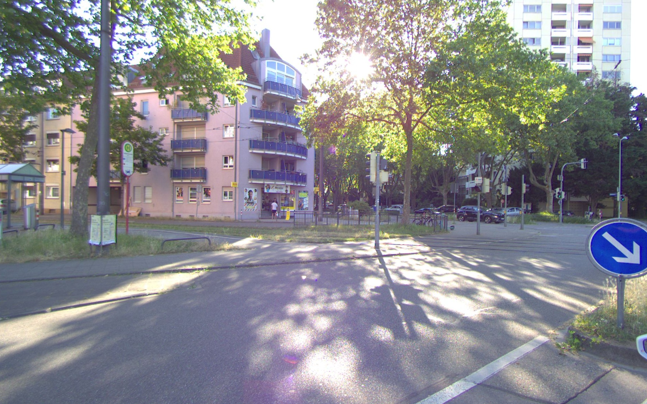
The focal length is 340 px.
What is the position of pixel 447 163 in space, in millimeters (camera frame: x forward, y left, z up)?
(55723, -20614, 6156)

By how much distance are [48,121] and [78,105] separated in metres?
29.8

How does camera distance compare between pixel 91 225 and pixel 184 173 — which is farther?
pixel 184 173

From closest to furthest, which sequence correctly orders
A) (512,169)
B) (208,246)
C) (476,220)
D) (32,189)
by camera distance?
(208,246) → (476,220) → (32,189) → (512,169)

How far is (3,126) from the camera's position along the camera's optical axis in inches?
1358

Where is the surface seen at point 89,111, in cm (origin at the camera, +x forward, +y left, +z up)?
(1235, 851, 318)

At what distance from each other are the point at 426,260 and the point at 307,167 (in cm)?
2779

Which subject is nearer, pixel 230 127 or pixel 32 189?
pixel 230 127

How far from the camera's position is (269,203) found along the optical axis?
34.4 m

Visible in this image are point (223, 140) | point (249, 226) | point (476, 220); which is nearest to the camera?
point (249, 226)

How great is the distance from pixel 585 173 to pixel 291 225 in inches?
1803

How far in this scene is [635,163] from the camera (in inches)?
1746

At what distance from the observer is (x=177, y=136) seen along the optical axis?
33.1 m

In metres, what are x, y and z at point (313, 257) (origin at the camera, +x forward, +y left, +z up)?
(9.68, 0.30, -1.52)

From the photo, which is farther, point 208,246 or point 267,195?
point 267,195

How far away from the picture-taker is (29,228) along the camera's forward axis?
42.7 feet

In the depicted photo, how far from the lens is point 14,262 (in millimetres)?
8667

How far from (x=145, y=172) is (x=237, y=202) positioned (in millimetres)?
10486

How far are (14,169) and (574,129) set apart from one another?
5235cm

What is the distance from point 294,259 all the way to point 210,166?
24.6m

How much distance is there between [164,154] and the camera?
31.0 meters

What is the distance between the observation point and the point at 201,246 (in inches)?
455

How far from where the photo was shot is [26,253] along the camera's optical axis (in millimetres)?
9431
